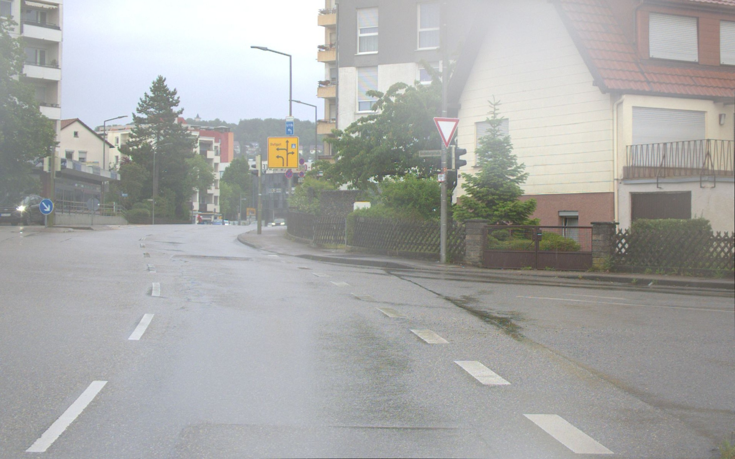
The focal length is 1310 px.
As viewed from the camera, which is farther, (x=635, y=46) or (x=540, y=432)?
(x=635, y=46)

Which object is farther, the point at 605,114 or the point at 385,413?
the point at 605,114

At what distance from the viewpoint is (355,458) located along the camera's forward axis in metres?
7.87

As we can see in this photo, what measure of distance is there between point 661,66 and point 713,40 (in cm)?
207

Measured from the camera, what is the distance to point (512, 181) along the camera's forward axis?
105 ft

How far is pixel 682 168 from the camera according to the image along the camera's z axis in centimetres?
3309

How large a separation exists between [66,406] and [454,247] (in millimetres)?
22556

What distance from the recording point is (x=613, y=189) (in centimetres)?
3296

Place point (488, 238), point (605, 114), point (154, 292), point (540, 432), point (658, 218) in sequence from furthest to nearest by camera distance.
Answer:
point (605, 114) > point (488, 238) > point (658, 218) > point (154, 292) > point (540, 432)

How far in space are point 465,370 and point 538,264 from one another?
18.3 metres

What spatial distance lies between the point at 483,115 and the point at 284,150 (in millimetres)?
25297

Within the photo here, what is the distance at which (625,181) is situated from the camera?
32.7 metres

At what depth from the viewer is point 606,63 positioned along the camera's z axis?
107ft

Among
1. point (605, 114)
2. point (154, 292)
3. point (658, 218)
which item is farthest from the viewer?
point (605, 114)

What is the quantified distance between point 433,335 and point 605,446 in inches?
257

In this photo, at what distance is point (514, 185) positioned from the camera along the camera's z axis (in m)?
32.0

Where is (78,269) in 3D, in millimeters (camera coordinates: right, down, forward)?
(-5620, 859, 25737)

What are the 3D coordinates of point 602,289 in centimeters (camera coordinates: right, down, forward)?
(427, 116, 2356)

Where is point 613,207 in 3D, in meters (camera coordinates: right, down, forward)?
(6.24, -0.45, 32.99)

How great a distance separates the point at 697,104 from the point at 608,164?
9.14 feet

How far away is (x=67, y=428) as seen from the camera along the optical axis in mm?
8709

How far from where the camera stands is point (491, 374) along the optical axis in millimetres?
11699

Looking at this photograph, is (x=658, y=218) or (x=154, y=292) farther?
(x=658, y=218)
